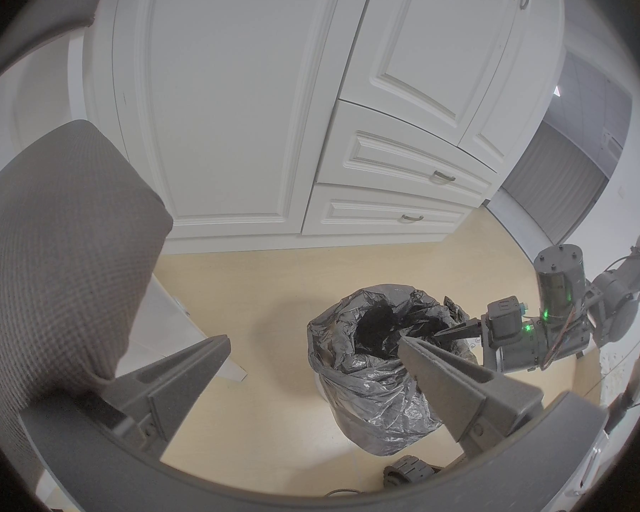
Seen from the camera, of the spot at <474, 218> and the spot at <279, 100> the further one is the spot at <474, 218>.
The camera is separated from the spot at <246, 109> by 248 mm.
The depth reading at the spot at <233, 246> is 521 mm.
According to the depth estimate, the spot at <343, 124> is 307 mm from the camera.
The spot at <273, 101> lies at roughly 250 mm from the camera.
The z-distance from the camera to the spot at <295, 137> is 316 mm.
